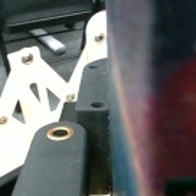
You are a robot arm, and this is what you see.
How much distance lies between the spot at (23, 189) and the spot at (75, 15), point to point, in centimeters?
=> Close to 126.5 cm.
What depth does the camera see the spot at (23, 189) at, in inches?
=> I'd say 2.5 in.
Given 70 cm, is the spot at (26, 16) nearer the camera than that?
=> No.
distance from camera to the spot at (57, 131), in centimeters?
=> I'd estimate 8.4 cm.
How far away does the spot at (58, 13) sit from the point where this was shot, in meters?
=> Roughly 1.263 m from the viewpoint.
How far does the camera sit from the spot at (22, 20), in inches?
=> 48.1 in or so.
